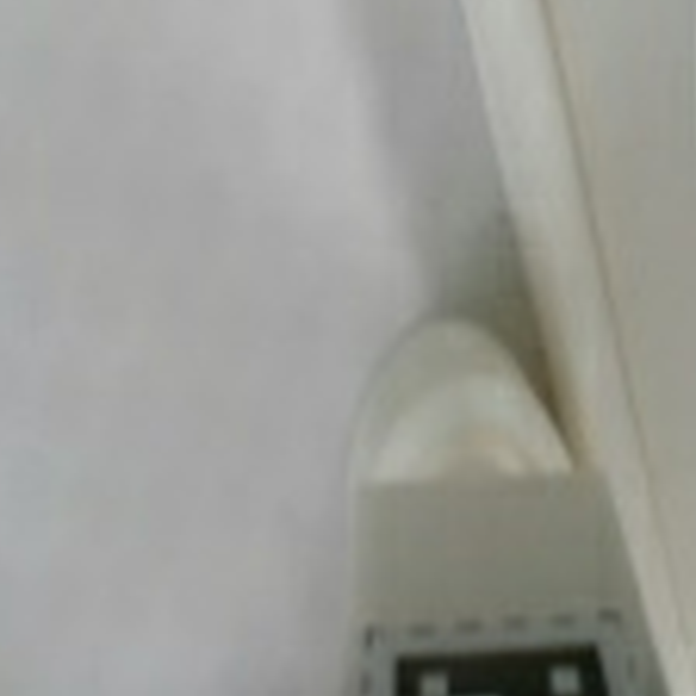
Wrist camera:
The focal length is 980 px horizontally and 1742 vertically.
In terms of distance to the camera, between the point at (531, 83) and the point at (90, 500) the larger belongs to the point at (90, 500).
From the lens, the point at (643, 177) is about 13.0 cm away.
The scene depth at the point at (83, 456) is 15.7 cm.
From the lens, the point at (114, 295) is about 15.5 cm away.
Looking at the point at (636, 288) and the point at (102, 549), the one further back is the point at (102, 549).
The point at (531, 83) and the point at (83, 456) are 7.6 cm apart.
